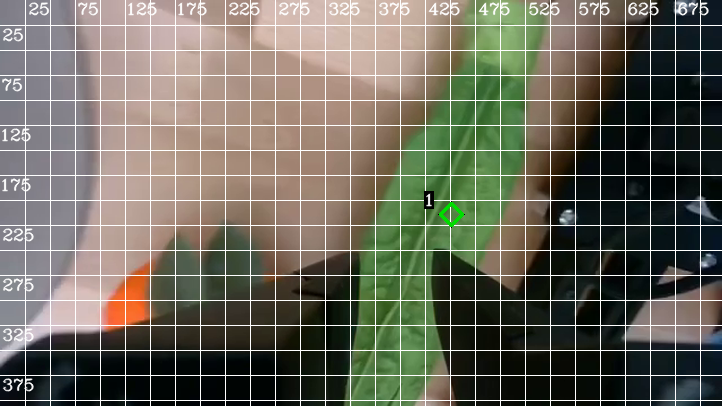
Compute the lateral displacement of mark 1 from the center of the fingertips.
1.1 in right.

